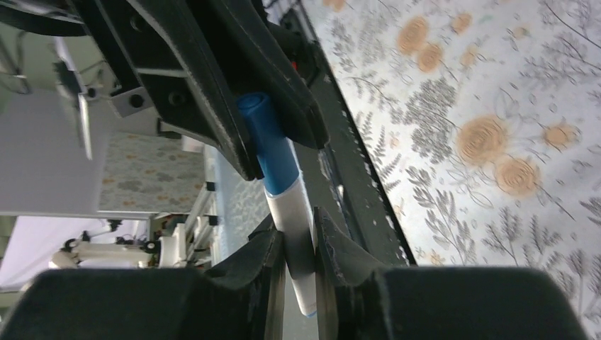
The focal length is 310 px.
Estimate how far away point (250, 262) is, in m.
0.080
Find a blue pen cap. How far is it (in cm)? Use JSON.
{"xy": [255, 106], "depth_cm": 8.2}
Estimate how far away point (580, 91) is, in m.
0.203
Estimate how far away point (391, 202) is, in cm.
32.7
